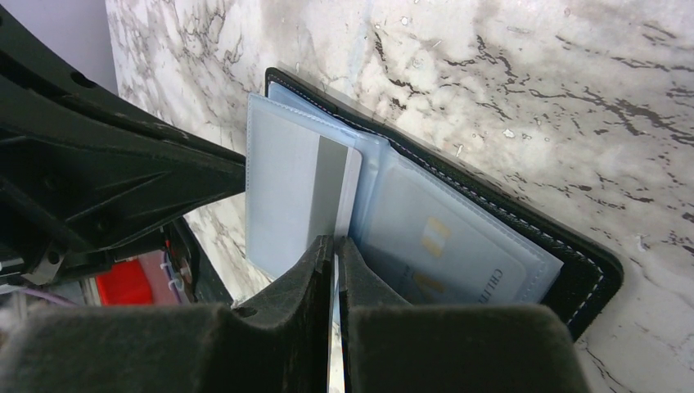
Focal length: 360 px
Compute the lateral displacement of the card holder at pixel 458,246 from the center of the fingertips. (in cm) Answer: 3.7 to the right
